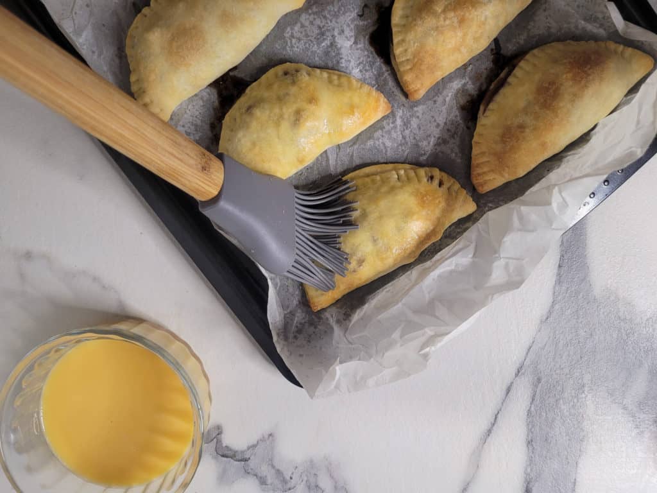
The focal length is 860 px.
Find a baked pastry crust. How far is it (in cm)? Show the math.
Pixel: (394, 222)
Endpoints: (310, 305), (445, 173)
Size in pixels = sqrt((445 - 310)^2 + (305 - 173)^2) = 189 px
Real size ≈ 10.6 cm
Distance = focal length * real size / size in pixels = 860 * 10.6 / 189 = 48.2 cm
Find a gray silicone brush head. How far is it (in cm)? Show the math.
Pixel: (285, 223)
Endpoints: (221, 191), (347, 255)
Size in pixels = sqrt((347 - 221)^2 + (255 - 191)^2) = 141 px
Real size ≈ 7.2 cm
Distance = focal length * real size / size in pixels = 860 * 7.2 / 141 = 43.9 cm
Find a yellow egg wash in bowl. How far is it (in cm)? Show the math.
Pixel: (116, 413)
Endpoints: (51, 371), (182, 455)
Size in pixels = sqrt((182 - 51)^2 + (455 - 371)^2) = 156 px
Real size ≈ 8.4 cm
Distance = focal length * real size / size in pixels = 860 * 8.4 / 156 = 46.3 cm
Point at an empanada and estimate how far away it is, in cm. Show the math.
Pixel: (548, 104)
Endpoints: (471, 169), (626, 47)
Size in pixels = sqrt((626 - 471)^2 + (169 - 47)^2) = 197 px
Real size ≈ 11.0 cm
Distance = focal length * real size / size in pixels = 860 * 11.0 / 197 = 48.0 cm
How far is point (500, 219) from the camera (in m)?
0.47
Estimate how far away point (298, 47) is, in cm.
48.3
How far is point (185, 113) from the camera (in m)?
0.48
